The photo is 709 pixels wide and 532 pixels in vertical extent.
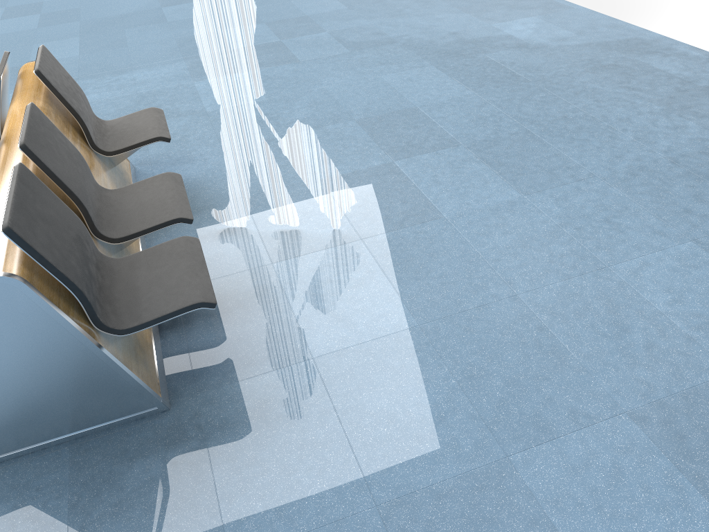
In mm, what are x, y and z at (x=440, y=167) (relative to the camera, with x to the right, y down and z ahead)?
(539, -612, 3836)

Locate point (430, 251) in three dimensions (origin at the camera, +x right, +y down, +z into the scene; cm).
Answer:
(39, -7, 314)

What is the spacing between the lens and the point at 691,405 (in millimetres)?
2255

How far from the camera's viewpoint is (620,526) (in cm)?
191

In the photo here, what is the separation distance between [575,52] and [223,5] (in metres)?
3.63

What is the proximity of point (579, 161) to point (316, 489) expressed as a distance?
2.65 m

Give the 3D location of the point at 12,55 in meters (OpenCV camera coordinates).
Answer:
(-3.63, -2.24, 6.53)

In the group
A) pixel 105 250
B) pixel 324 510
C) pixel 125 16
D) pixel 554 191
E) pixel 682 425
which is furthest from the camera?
pixel 125 16

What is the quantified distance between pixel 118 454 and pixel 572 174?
9.38ft

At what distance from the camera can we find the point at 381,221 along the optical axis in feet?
11.2

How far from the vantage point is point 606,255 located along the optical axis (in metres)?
3.00

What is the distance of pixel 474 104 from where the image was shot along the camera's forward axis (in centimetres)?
458

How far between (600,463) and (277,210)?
2038 mm

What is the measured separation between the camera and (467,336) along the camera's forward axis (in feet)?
8.64

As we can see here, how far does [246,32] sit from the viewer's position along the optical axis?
2.79m

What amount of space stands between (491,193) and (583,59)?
2.36m

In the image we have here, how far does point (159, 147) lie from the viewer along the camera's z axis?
14.4ft

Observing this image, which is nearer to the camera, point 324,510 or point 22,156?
point 324,510

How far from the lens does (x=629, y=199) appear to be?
11.1ft

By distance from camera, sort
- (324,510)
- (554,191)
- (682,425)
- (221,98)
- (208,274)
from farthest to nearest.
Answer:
(554,191)
(221,98)
(208,274)
(682,425)
(324,510)

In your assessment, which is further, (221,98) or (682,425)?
(221,98)

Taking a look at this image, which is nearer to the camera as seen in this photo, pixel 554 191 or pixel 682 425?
pixel 682 425

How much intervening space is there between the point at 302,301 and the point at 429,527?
1.25 metres
